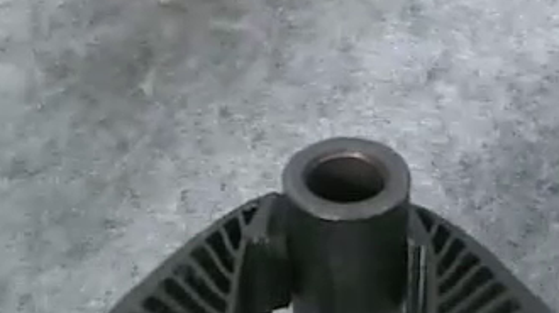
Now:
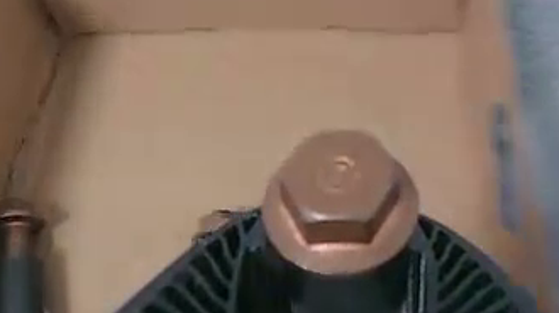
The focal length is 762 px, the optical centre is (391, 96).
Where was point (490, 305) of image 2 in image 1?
on the gripper
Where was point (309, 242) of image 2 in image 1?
moved
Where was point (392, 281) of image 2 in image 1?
on the gripper
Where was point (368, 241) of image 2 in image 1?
moved
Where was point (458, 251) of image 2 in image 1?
on the gripper
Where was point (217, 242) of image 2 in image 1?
on the gripper
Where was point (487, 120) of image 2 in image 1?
out of view
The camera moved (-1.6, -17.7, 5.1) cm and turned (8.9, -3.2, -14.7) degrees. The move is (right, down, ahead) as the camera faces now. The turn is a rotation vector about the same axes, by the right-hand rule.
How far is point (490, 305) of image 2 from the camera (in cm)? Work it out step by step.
Same point in image 1: it moves with the camera, so can't triangulate
Depth by eye ≈ 10.5 cm
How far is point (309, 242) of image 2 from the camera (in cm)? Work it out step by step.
Same point in image 1: it moved, so can't triangulate
Depth by eye ≈ 10.9 cm
